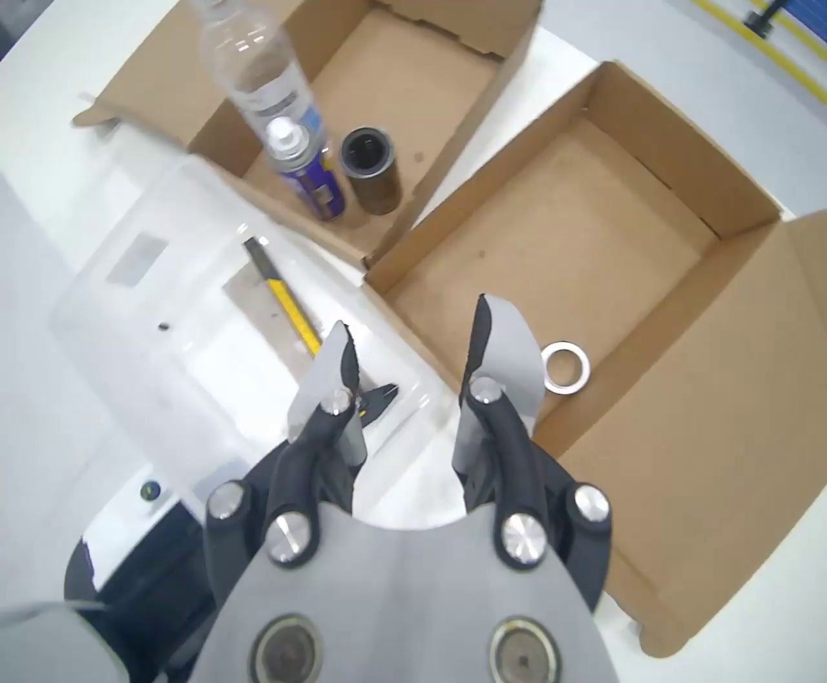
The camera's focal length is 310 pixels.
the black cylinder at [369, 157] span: 79 mm
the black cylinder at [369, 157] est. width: 43 mm
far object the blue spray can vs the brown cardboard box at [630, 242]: The brown cardboard box
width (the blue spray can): 43 mm
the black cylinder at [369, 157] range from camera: 291 mm
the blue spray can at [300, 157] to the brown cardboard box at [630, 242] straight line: 325 mm
